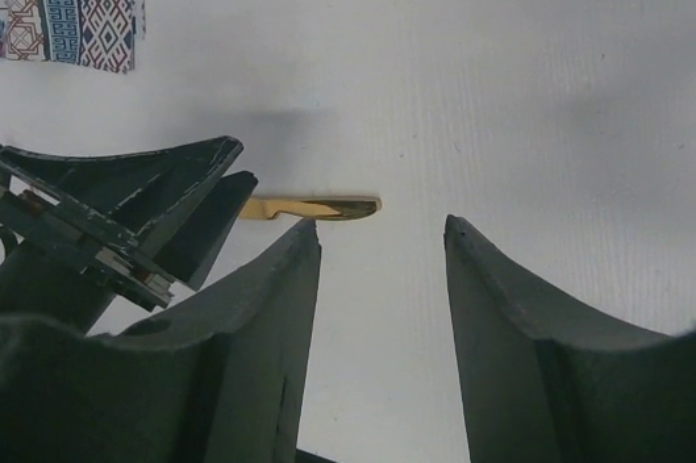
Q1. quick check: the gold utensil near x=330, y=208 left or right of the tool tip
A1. Left.

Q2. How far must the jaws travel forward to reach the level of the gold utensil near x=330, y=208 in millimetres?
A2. 139 mm.

